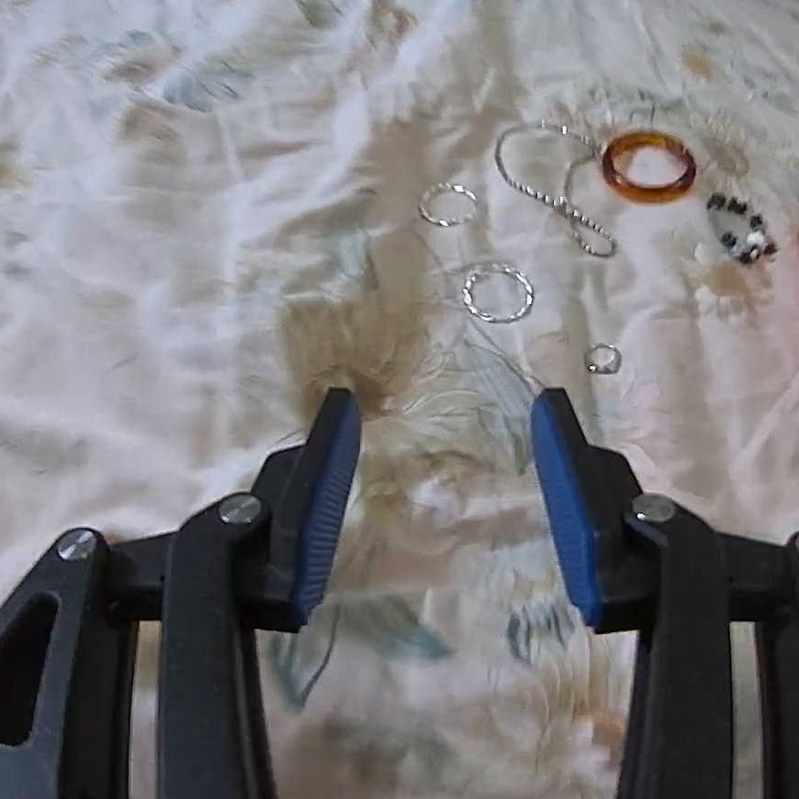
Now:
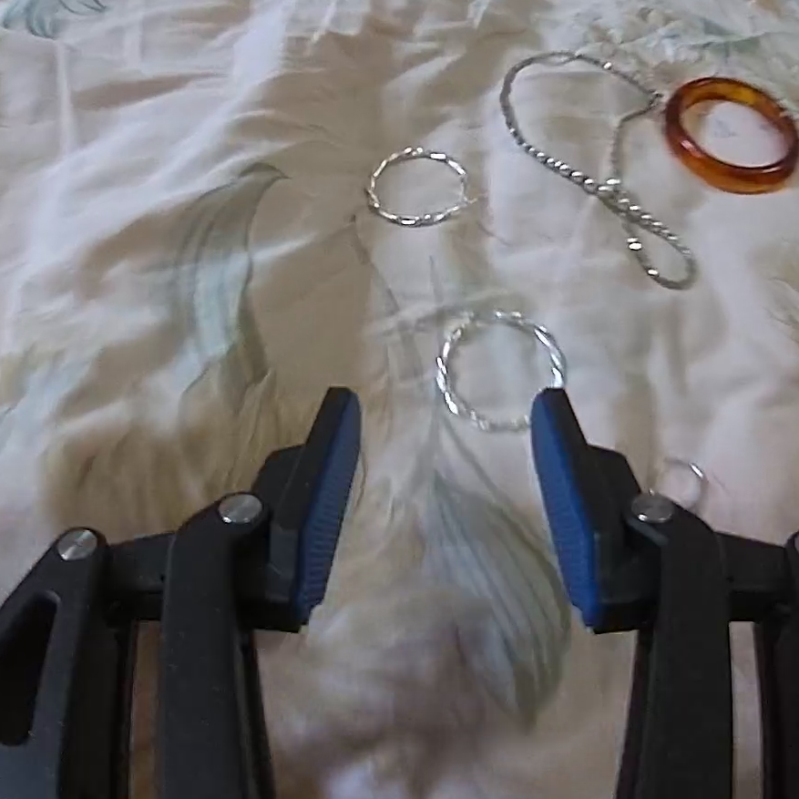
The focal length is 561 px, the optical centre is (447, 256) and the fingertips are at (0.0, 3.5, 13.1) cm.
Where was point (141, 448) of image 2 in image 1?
[323, 311]
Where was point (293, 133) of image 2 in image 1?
[381, 173]
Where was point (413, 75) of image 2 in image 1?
[442, 142]
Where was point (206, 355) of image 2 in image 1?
[349, 275]
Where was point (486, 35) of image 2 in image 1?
[485, 116]
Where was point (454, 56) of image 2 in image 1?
[465, 131]
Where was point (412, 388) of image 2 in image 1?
[451, 304]
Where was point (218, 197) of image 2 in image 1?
[347, 203]
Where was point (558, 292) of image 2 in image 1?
[529, 255]
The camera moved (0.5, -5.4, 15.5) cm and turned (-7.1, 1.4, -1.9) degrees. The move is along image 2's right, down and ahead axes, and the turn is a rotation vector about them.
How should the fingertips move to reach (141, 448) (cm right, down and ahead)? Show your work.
Match in image 1: (323, 311)
Lens distortion: too large to triangulate
Depth ≈ 11.4 cm
Right of the camera ≈ -7.3 cm
Down from the camera ≈ 4.6 cm
From the fingertips = (right, down, depth) - fingertips = (-7.3, 4.6, 11.4) - (0.0, 3.5, 13.1) = (-7.3, 1.1, -1.7) cm
Between the fingers? no
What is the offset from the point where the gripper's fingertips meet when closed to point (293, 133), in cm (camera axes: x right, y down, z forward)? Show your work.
Match in image 1: (381, 173)
Lens distortion: small
Corrected for the turn = (381, 173) rotated by (7.1, -1.4, 1.9) degrees = (369, 97)
Parallax in x = 369 - 293 = 76 px
Pixels from centre = 369 - 447 = -78 px
Depth = (focal length * move right - pixels from centre * move ahead) / parallax = (561 * 0.5 - (-78) * 15.5) / 76 = (280.5 - (-1209)) / 76 = 1489.5 / 76 = 19.6 cm
Right of the camera ≈ -5.6 cm
Down from the camera ≈ -4.5 cm
From the fingertips = (right, down, depth) - fingertips = (-5.6, -4.5, 19.6) - (0.0, 3.5, 13.1) = (-5.6, -8.0, 6.5) cm
Between the fingers? no
